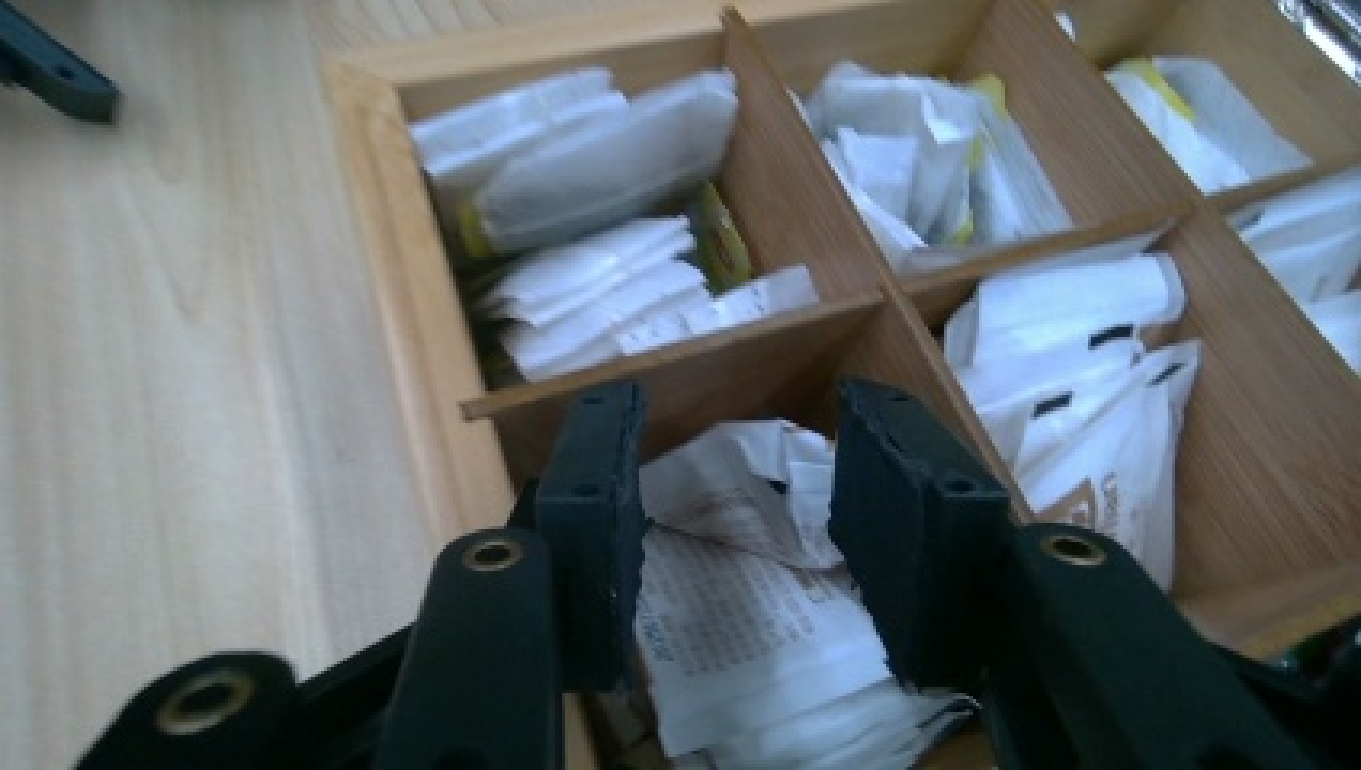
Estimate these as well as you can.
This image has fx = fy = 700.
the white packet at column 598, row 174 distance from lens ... 140mm
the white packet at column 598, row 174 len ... 57mm
